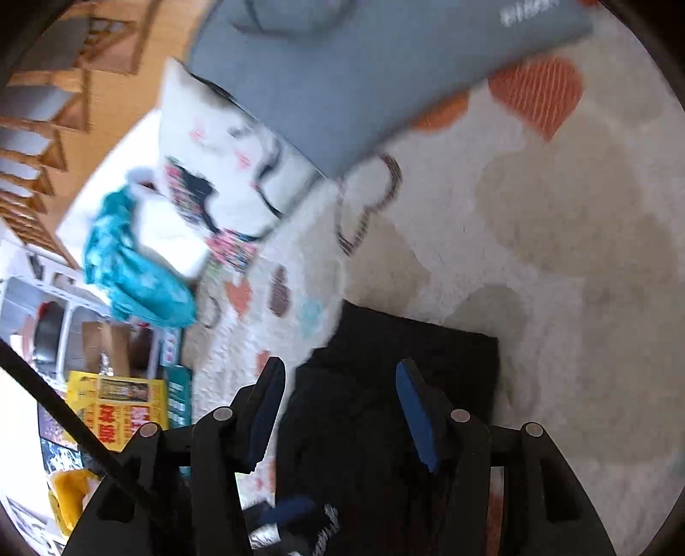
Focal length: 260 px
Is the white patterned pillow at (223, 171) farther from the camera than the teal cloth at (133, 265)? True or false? False
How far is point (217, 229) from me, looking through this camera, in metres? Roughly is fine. I'd say 0.43 metres.
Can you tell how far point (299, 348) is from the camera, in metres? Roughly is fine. Maybe 0.31 metres.
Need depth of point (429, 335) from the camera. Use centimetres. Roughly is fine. I'd say 15 centimetres.
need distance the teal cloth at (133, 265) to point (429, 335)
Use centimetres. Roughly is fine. The distance is about 76 centimetres.
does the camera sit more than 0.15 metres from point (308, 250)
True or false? True
